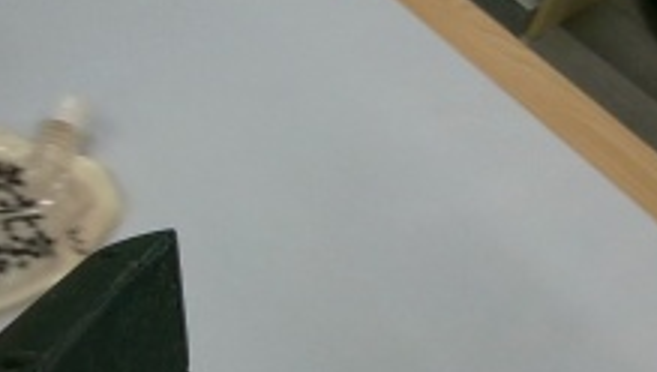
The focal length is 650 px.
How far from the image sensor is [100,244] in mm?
305

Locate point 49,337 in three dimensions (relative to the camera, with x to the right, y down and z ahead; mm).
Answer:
(-29, 16, 70)

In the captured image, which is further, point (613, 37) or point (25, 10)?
point (613, 37)

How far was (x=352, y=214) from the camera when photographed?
34.7 centimetres

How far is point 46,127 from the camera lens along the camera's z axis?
32.1 centimetres

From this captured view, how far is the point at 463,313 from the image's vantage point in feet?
1.056

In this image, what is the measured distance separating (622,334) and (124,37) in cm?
32.7

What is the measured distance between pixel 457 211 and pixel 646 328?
122 millimetres

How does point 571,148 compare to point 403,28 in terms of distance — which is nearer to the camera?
point 571,148

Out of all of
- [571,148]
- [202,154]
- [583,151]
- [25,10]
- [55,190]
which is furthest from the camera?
[583,151]

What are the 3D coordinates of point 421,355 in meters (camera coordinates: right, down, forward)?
(0.045, 0.080, 0.303)

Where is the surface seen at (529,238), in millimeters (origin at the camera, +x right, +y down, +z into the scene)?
(115, 30, 362)

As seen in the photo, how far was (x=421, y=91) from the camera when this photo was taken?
1.383ft

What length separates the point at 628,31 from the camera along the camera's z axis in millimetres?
1707

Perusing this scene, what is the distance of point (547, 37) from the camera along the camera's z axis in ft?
5.258

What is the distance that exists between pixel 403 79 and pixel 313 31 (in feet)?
0.221

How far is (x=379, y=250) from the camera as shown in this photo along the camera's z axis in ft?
1.103

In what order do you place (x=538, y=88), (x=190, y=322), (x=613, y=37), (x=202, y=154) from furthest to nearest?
(x=613, y=37) → (x=538, y=88) → (x=202, y=154) → (x=190, y=322)

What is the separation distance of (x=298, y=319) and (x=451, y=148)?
15.4 cm

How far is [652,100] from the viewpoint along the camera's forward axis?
60.50 inches

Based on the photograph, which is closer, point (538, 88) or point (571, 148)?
point (571, 148)

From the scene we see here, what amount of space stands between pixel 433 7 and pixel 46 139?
1.031ft

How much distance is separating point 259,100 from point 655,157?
0.294m
